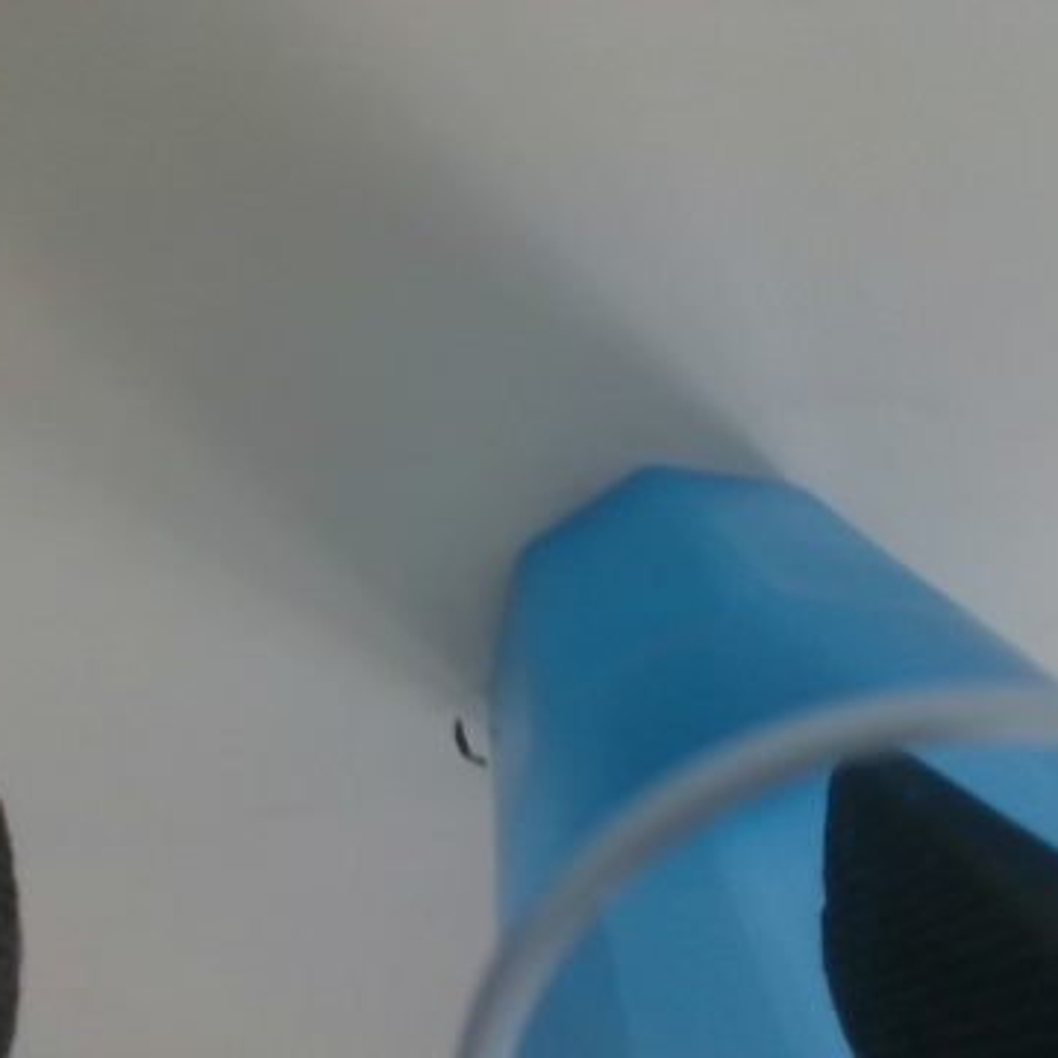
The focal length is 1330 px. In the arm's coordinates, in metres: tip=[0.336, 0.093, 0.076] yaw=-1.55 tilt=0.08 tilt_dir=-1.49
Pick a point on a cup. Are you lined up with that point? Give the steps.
Cup: pixel (739, 662)
Going straight down, the gripper lands at: (380, 622)
Gap right in the picture: about 0.042 m
Gap up in the picture: about -0.002 m
Picture right, in the arm's axes = (cos(yaw), sin(yaw)) = (cos(-1.55), sin(-1.55)) = (0.021, -1.000)
Picture up, in the arm's axes = (-sin(yaw), cos(yaw)) = (1.000, 0.021)
Move = gap right * picture right + gap up * picture up = 0.042 * (0.021, -1.000) + (-0.002) * (1.000, 0.021) = (-0.001, -0.042) m
Goal = tip + move = (0.336, 0.093) + (-0.001, -0.042) = (0.335, 0.051) m
Length of the move = sqrt((-0.001)^2 + (-0.042)^2) = 0.042 m
Lined up (within 0.02 m)? 0.042 >= 0.02, so no
